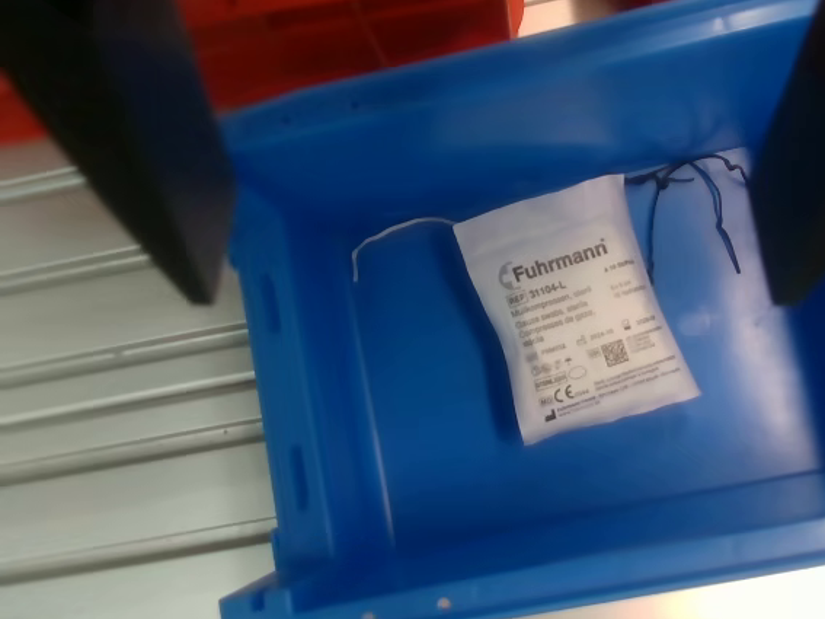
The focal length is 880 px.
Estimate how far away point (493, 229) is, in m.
0.323
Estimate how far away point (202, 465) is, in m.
0.363
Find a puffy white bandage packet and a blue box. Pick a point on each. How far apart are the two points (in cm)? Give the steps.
Puffy white bandage packet: at (555, 264), depth ≈ 32.0 cm
Blue box: at (425, 523), depth ≈ 34.8 cm
Offset across the image ≈ 11.1 cm
Depth offset = 34.8 - 32.0 = 2.8 cm
Total distance = √(offset across the image² + depth offset²) = √(11.1² + 2.8²) = 11.4 cm
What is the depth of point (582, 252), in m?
0.322
